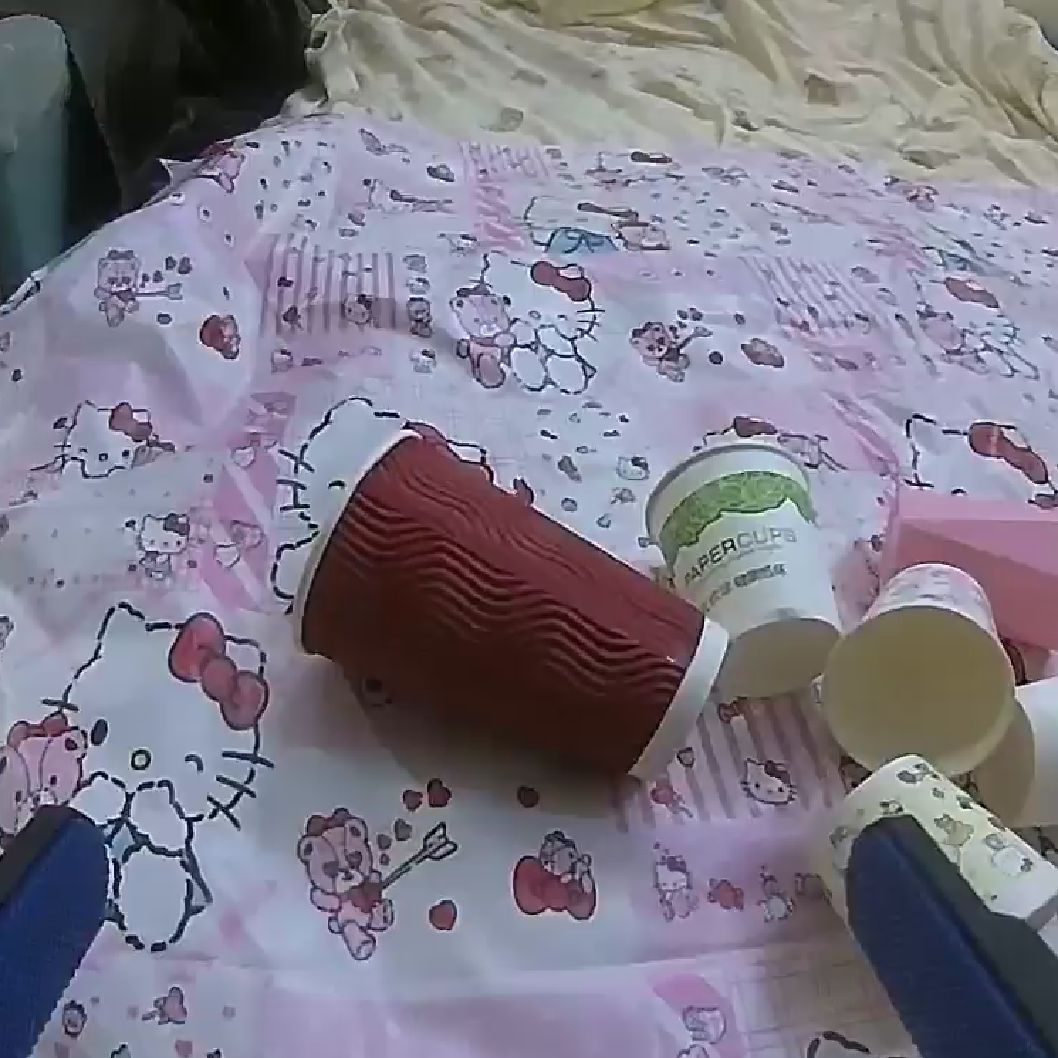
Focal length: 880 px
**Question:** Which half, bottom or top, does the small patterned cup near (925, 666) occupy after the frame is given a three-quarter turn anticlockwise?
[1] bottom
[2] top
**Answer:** 1

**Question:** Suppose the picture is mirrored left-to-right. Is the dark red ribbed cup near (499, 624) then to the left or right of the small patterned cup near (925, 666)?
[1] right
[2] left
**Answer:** 1

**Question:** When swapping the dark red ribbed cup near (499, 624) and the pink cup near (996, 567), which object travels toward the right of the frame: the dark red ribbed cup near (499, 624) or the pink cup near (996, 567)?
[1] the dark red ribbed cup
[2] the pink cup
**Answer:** 1

